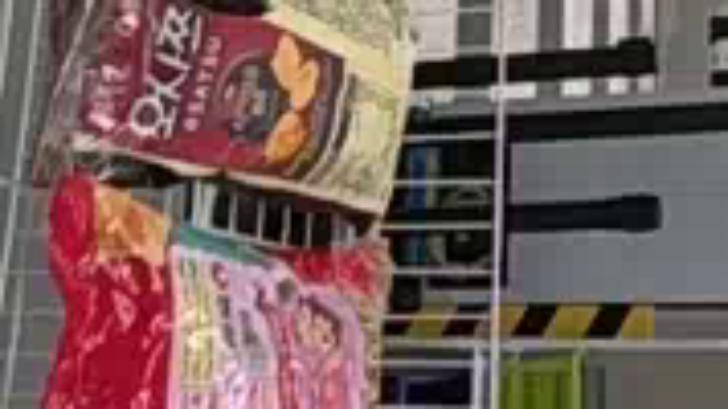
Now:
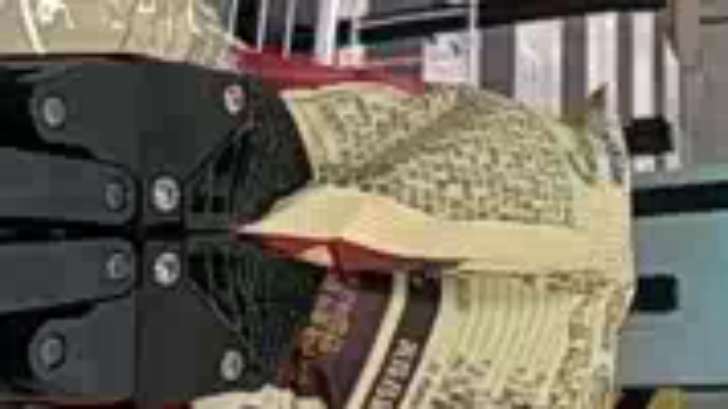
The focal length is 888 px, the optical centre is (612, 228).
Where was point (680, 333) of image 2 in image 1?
[661, 251]
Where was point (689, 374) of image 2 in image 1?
[667, 292]
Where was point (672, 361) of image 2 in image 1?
[652, 280]
